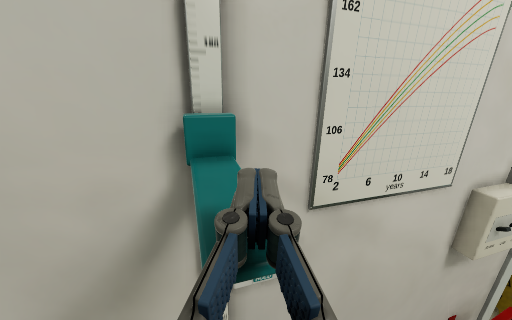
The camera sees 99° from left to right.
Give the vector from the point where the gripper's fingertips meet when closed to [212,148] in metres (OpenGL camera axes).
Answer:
(-0.061, 0.038, -0.170)

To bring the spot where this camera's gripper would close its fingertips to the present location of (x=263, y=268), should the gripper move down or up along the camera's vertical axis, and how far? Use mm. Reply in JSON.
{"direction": "down", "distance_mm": 40}

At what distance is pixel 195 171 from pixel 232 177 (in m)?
0.047

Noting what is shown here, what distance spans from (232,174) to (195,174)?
0.041 meters

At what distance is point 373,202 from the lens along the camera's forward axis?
50.5cm

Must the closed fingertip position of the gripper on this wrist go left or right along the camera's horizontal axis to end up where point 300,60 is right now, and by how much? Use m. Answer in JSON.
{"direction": "right", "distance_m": 0.070}

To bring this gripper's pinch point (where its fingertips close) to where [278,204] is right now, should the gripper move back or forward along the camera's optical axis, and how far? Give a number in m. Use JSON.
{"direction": "back", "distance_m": 0.025}

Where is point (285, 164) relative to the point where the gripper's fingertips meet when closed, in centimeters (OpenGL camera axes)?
(5.3, 1.4, -26.6)

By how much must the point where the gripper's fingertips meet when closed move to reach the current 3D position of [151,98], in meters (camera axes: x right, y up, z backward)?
(-0.145, 0.107, -0.168)

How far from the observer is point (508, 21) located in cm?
45.9

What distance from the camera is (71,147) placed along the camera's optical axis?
11.48 inches

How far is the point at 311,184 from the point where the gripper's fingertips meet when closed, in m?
0.312

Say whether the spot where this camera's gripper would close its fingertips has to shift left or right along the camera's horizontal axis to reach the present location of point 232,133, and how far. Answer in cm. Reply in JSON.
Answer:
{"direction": "left", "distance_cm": 3.3}

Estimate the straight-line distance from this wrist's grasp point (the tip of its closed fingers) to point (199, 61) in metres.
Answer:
0.228

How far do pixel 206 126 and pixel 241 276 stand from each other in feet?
0.691

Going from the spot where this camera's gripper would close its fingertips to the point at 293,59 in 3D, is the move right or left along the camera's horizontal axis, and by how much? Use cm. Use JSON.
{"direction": "right", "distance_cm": 5.8}

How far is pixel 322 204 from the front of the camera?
1.469 ft

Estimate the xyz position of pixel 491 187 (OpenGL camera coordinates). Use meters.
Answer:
(0.663, -0.077, -0.618)

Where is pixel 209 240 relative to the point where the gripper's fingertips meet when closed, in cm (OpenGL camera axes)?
(-3.1, -3.0, -0.7)

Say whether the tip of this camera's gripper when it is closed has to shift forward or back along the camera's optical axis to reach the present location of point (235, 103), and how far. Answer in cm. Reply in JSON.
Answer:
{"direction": "forward", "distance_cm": 20.5}
